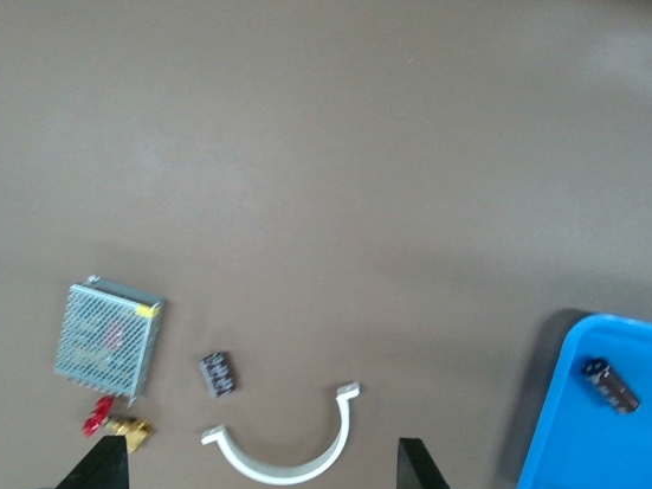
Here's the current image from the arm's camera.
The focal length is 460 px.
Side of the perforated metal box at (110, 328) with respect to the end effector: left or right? left
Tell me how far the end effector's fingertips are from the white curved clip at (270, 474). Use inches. roughly 17.0 in
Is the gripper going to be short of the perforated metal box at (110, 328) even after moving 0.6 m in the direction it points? nope
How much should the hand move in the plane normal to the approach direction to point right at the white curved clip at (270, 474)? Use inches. left 0.6 in, then down 7.9 in
